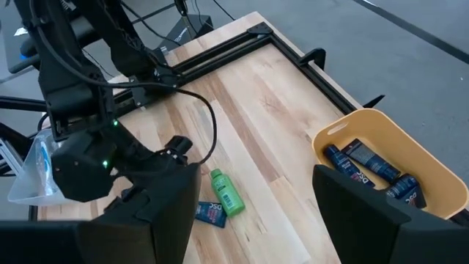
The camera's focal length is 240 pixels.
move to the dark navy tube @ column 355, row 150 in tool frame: 22.5 centimeters right / 14.0 centimeters down / 32.8 centimeters forward
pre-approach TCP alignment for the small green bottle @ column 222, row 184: 3.6 centimeters left / 20.4 centimeters down
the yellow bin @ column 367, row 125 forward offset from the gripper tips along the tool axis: 33.8 centimeters
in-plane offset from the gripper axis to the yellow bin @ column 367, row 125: 24.4 centimeters right / 9.2 centimeters down
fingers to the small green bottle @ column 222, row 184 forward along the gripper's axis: 30.9 centimeters
